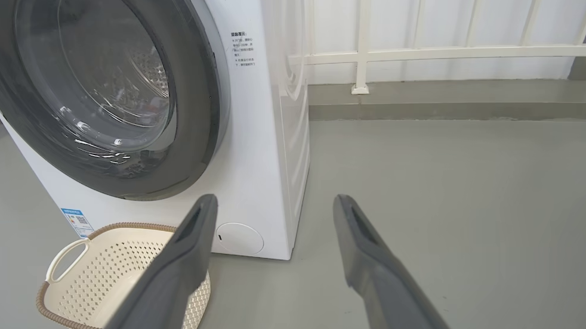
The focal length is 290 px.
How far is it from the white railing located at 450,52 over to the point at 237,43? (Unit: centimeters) It comes to 100.6 centimeters.
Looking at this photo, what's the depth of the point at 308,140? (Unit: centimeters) Estimated at 83.6 centimeters.
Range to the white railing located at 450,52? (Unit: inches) It's about 43.5 inches away.
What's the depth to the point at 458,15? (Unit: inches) Approximately 41.2 inches.
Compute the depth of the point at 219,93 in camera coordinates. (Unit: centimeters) 37.6 centimeters or so.
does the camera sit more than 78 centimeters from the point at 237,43 No
